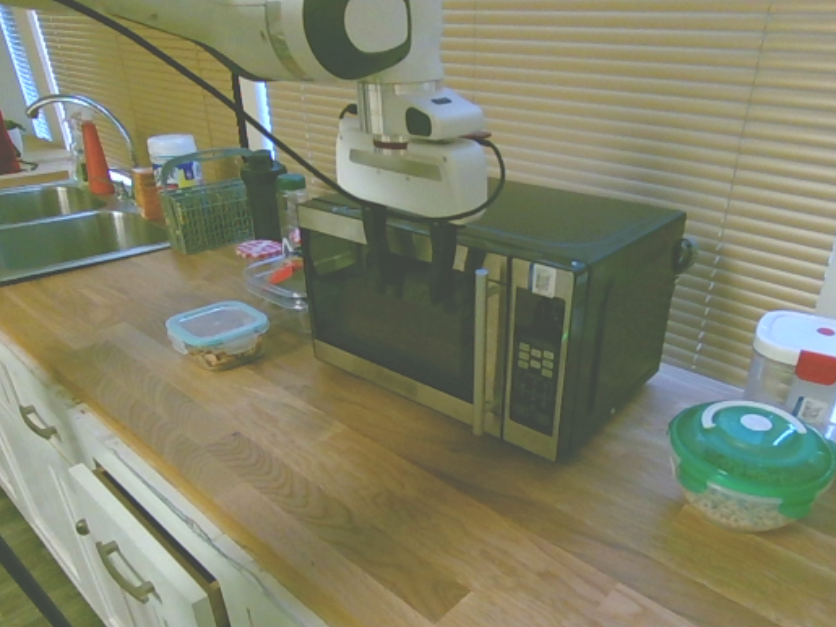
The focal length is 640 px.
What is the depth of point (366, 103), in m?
0.603
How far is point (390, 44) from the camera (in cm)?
52.7
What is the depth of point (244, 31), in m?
0.534
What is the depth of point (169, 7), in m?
0.501
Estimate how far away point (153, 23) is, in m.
0.504
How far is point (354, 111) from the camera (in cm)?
67.7
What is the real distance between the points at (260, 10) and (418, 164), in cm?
18.6
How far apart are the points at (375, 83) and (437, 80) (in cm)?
5.9
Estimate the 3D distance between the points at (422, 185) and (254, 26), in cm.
19.7
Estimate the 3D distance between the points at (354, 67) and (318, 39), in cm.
3.6
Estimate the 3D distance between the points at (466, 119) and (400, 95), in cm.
6.6
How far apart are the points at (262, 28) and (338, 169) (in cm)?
20.1
